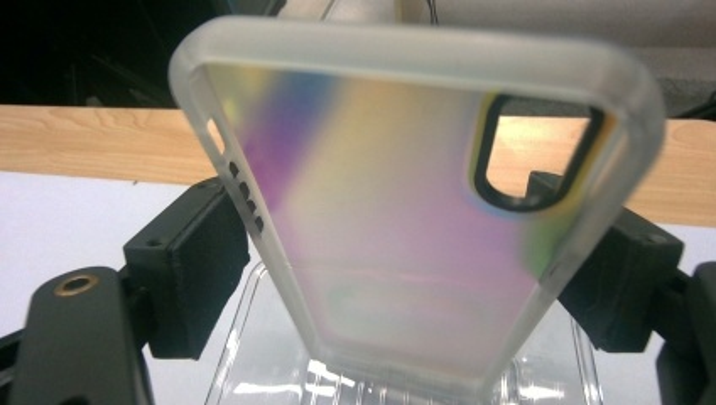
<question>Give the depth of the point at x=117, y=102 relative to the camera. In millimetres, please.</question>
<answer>1263</answer>
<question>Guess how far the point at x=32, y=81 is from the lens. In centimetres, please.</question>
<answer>117.1</answer>
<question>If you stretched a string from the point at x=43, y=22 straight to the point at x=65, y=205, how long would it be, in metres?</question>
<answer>1.208</answer>
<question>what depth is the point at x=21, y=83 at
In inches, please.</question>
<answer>45.8</answer>
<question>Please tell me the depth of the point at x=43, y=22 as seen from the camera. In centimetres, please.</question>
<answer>107.8</answer>
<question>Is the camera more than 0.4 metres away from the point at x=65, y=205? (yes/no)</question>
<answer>No.</answer>
